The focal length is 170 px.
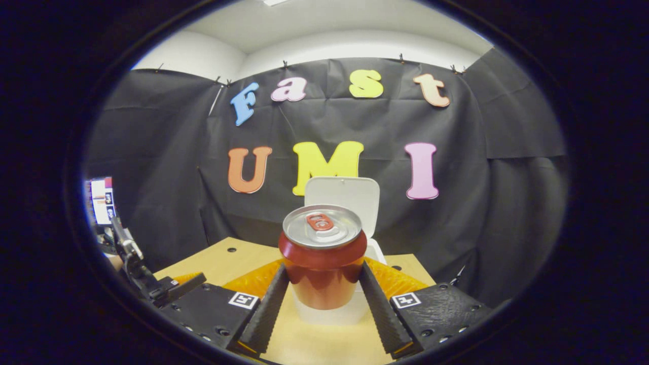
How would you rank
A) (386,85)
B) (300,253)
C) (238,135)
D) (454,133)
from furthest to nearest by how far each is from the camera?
(238,135) → (386,85) → (454,133) → (300,253)

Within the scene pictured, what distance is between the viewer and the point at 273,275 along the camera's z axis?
0.339 feet

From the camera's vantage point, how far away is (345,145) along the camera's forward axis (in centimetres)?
74.5

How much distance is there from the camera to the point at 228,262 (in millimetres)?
611

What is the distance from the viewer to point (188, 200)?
2.559ft

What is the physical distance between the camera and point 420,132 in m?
0.653

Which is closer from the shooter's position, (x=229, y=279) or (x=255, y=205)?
(x=229, y=279)

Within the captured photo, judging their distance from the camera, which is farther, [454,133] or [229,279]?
[454,133]

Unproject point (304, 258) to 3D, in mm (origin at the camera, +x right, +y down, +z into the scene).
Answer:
(-14, 49, 94)

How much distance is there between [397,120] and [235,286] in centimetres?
87.0

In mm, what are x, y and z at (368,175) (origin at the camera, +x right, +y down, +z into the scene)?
(196, -73, 738)

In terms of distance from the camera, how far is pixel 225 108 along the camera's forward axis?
846 mm

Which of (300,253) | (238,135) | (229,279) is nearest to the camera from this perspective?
(300,253)

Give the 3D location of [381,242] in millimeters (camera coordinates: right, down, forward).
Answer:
(279, 307, 756)

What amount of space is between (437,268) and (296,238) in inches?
39.56

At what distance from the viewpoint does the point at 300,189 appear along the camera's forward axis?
2.671 feet

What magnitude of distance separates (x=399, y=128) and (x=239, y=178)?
0.919m

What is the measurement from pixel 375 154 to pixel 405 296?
732 mm

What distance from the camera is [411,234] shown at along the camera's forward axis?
0.716 m

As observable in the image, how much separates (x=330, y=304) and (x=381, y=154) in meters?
0.725

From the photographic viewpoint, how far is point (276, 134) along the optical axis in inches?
32.23

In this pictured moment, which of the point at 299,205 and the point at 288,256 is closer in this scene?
the point at 288,256

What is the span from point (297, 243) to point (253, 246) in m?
0.891
